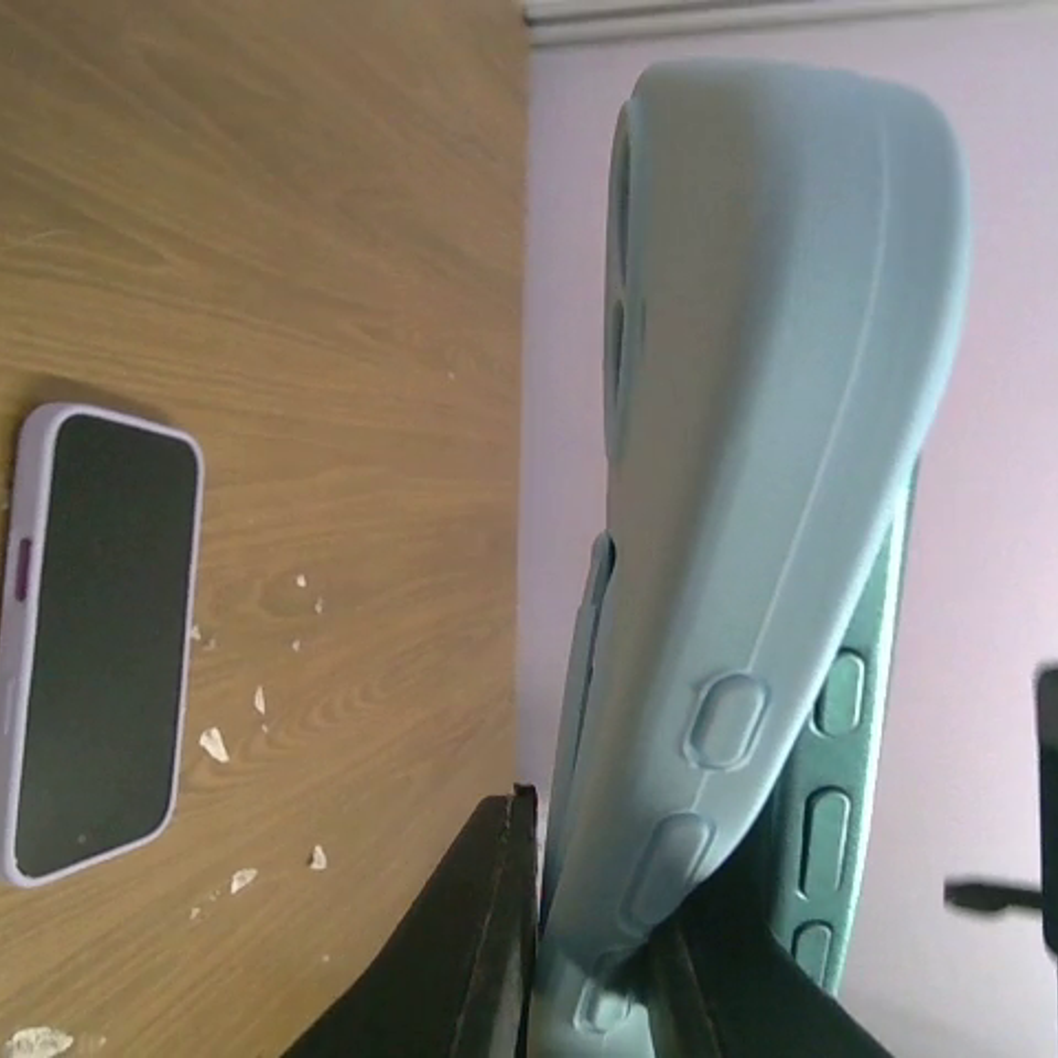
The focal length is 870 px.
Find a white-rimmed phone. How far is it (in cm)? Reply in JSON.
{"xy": [104, 508], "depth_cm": 28.2}
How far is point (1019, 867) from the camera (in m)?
0.734
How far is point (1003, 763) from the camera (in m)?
0.729
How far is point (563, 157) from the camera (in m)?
0.779
